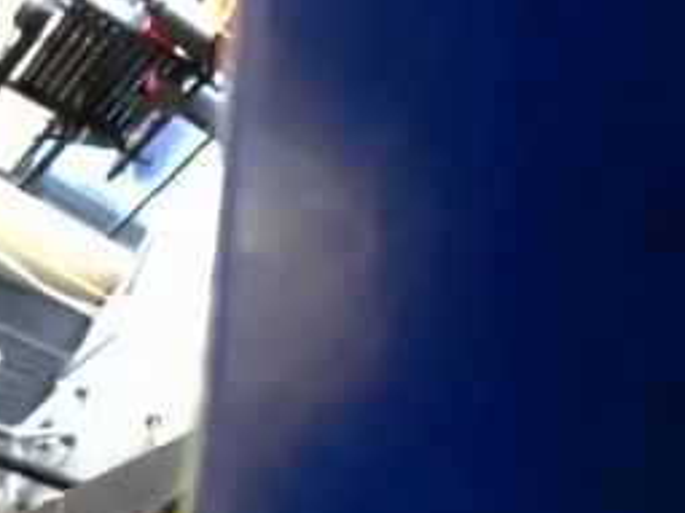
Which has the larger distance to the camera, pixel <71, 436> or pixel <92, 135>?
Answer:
Pixel <71, 436>
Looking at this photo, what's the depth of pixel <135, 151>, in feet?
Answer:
8.9 ft
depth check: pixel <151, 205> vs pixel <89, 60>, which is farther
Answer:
Pixel <151, 205>
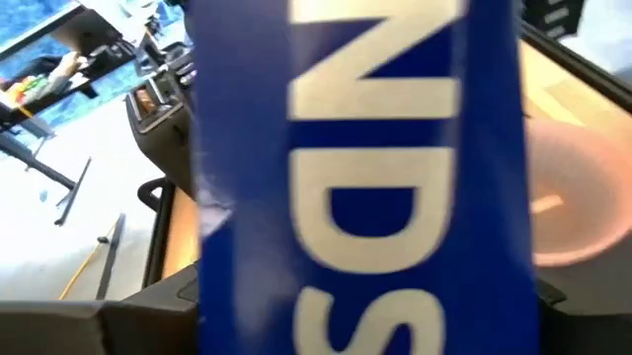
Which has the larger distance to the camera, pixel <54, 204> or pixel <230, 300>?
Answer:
Pixel <54, 204>
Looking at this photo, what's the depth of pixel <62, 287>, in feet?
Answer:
6.6 ft
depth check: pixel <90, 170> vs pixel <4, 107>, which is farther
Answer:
Pixel <90, 170>
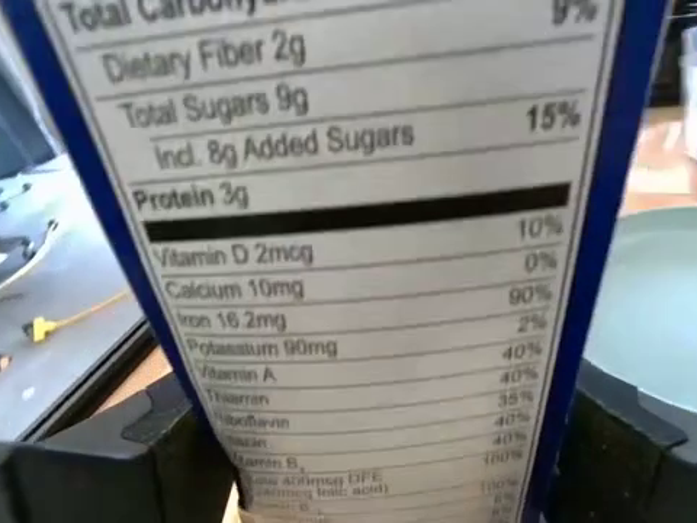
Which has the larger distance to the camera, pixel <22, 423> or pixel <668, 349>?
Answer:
Pixel <22, 423>
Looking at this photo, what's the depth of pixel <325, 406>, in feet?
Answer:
0.2 ft
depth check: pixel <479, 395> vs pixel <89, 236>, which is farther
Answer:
Pixel <89, 236>
